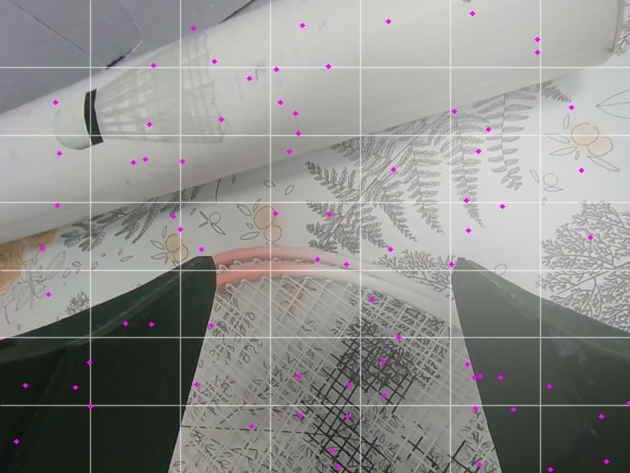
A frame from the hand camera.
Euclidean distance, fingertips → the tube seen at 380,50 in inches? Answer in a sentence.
The straight-line distance between the gripper tips and the tube seen at 380,50 is 3.1 inches.
